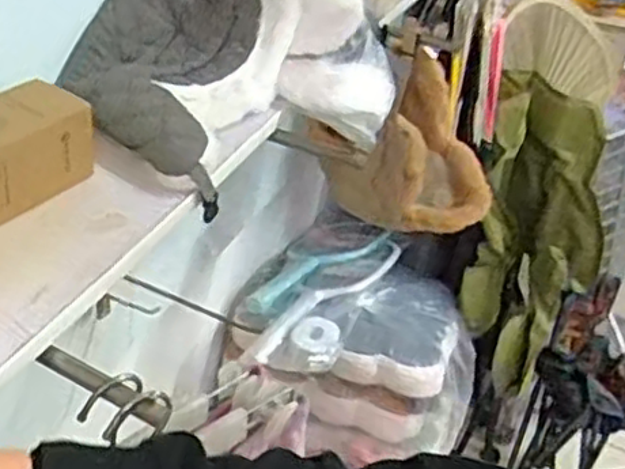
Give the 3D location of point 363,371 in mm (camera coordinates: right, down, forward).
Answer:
(89, 248, 1560)

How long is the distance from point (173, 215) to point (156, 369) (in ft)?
2.666

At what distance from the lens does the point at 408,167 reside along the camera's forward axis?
1210 millimetres

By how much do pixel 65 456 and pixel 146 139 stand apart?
0.402 meters

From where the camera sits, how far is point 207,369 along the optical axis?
1.516 m

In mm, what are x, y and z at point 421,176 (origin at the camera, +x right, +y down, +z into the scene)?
(155, -85, 1222)

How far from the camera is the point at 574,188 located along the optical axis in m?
1.738

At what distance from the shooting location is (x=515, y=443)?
216.3cm

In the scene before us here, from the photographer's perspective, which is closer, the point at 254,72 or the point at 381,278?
the point at 254,72

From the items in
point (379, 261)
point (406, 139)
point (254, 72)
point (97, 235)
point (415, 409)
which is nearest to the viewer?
point (97, 235)

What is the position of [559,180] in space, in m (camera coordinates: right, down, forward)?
(0.478, -0.110, 1.710)

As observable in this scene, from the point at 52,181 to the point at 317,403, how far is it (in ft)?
3.189

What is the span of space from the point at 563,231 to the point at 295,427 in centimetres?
118.2

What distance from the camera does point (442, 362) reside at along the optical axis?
5.243 feet

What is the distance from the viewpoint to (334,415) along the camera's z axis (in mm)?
1584

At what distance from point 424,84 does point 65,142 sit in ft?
2.097

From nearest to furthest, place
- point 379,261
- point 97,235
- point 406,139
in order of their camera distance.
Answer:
1. point 97,235
2. point 406,139
3. point 379,261

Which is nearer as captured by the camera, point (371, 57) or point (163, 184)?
point (163, 184)

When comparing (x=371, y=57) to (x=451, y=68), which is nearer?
(x=371, y=57)

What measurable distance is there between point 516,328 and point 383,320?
31.1 cm

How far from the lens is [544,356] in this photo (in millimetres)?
1824

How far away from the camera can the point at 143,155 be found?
75.8cm

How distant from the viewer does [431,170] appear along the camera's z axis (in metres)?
1.228
